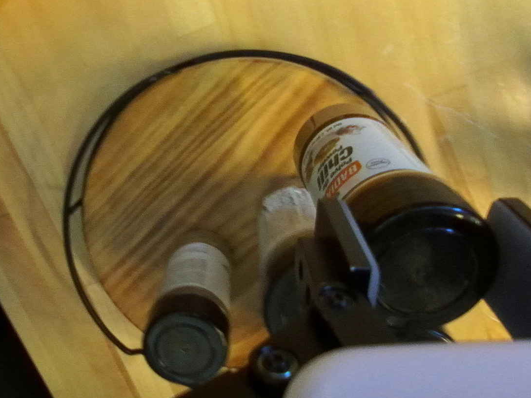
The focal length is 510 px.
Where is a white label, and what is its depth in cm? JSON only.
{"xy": [356, 150], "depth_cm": 18.9}
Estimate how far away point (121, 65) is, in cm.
34.8
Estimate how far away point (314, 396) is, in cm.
7.5
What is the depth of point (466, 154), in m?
0.353
